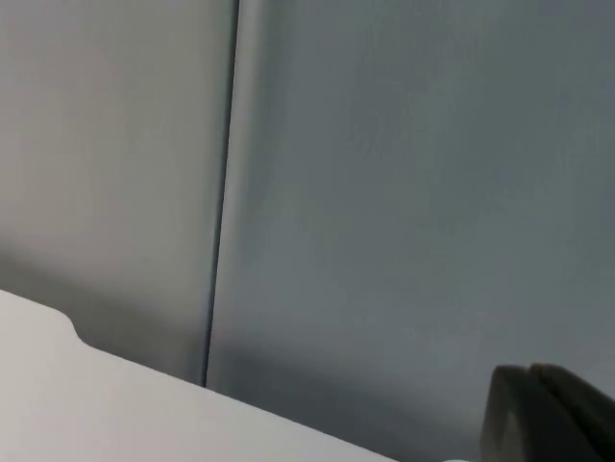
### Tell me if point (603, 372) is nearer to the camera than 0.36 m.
no

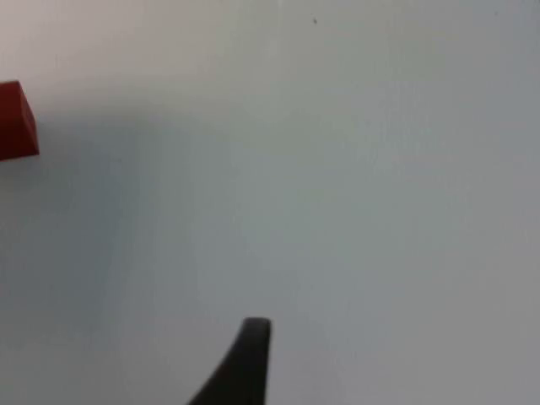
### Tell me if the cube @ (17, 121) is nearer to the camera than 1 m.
yes

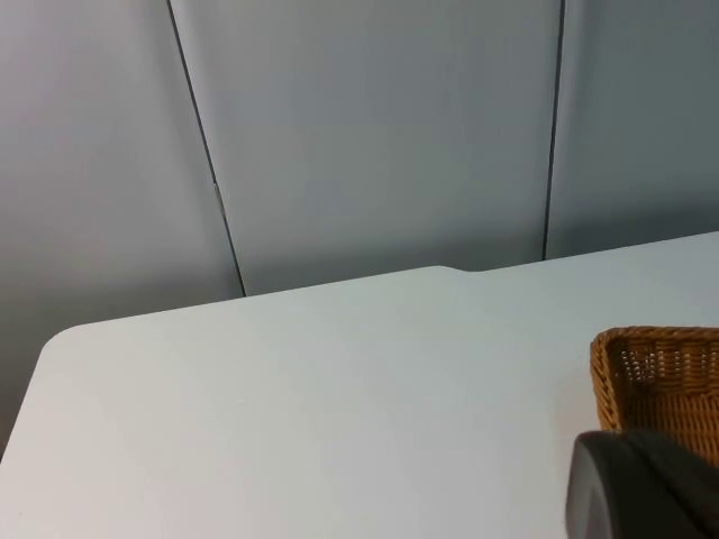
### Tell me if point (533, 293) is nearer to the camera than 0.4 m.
no

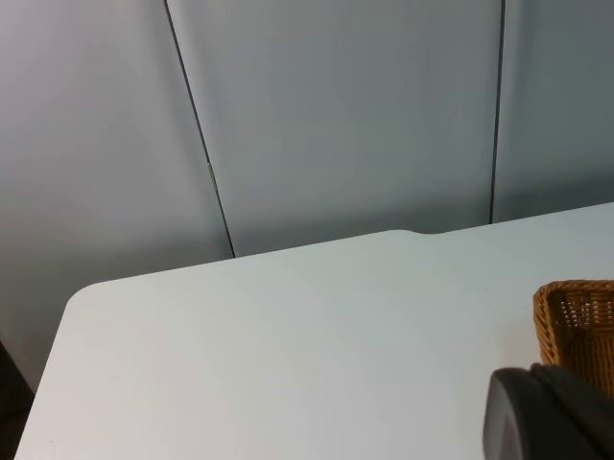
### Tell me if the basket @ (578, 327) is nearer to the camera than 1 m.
yes

